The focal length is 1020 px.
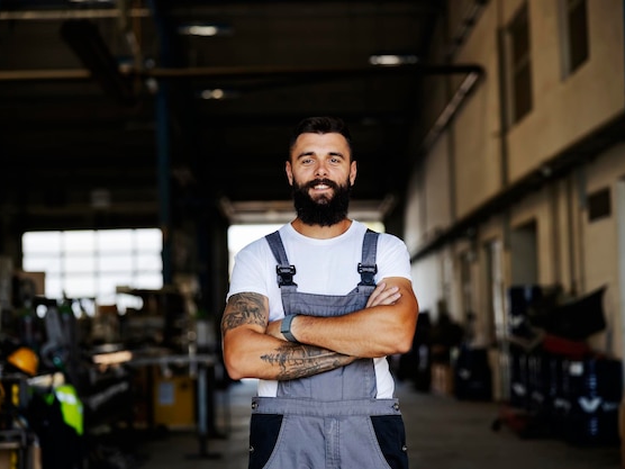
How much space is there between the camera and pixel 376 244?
8.33 feet

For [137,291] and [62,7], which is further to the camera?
[62,7]

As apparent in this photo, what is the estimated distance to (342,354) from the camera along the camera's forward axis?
96.1 inches

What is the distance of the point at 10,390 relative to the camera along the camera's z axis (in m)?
5.74

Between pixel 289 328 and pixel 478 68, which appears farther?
pixel 478 68

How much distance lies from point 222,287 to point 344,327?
28.2 meters

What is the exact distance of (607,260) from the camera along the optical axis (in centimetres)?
1009

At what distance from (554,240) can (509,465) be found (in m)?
4.43

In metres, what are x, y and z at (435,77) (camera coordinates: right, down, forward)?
(2.38, -3.04, 19.67)

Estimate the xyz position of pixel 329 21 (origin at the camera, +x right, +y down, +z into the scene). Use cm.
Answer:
(32, -392, 1878)

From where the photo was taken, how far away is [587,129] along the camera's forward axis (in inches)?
392

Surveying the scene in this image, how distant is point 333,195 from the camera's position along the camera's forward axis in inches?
99.5

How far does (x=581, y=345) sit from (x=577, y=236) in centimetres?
176

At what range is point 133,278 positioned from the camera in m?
33.1

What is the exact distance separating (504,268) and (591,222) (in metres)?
3.90

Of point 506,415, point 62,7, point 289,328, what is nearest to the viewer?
point 289,328

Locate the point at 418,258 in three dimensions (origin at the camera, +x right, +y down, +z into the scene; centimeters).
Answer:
(262, 58, 2506)

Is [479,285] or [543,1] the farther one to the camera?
[479,285]

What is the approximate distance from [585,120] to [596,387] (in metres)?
2.63

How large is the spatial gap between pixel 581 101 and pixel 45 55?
1176 cm

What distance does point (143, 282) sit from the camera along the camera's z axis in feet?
109

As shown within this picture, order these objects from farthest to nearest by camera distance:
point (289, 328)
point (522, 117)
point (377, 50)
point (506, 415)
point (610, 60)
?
point (377, 50)
point (522, 117)
point (506, 415)
point (610, 60)
point (289, 328)

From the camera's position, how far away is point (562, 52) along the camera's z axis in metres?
11.2
